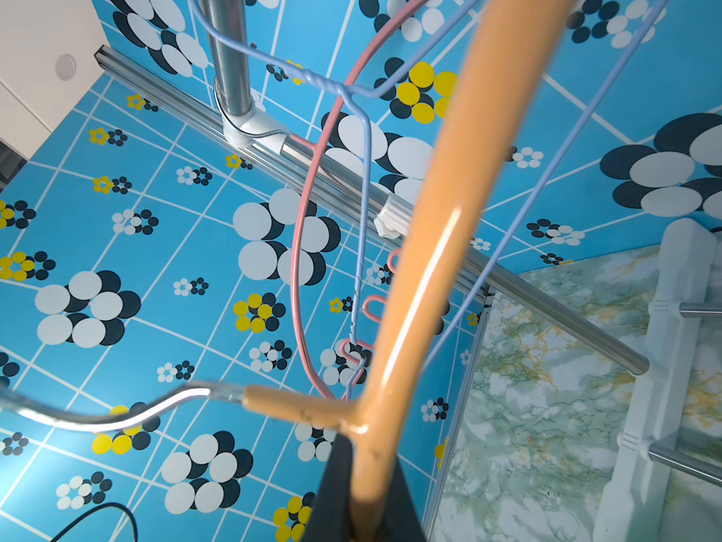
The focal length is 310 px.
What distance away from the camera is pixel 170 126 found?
62.6cm

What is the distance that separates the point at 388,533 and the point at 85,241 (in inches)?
28.00

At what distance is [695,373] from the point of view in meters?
0.38

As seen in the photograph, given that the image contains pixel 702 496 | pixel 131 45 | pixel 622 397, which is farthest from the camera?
pixel 131 45

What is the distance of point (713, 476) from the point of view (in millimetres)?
311

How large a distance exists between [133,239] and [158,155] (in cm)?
16.7

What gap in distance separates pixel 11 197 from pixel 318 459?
71.9cm

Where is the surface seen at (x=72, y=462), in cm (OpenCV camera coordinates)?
(-47.9, 29.6, 50.0)

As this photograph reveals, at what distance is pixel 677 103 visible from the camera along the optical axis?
1.061 ft

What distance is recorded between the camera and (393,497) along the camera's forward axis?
0.07 meters

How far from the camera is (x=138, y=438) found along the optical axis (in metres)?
0.54

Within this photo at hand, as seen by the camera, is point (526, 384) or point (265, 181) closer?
point (526, 384)

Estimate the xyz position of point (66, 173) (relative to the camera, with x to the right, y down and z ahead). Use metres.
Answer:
(-0.544, -0.169, 0.550)

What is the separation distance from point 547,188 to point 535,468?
396 millimetres

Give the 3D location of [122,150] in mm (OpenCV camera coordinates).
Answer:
(-468, -220, 588)

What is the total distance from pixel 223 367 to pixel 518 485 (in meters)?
0.54

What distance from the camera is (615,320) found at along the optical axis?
1.576ft

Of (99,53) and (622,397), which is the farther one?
(99,53)

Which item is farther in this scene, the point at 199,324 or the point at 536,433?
the point at 199,324

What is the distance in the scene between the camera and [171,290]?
0.59 m

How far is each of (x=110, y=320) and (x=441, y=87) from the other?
651 mm

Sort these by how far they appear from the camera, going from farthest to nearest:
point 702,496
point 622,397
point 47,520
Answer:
point 47,520 → point 622,397 → point 702,496

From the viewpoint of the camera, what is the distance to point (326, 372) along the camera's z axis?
67.3 cm
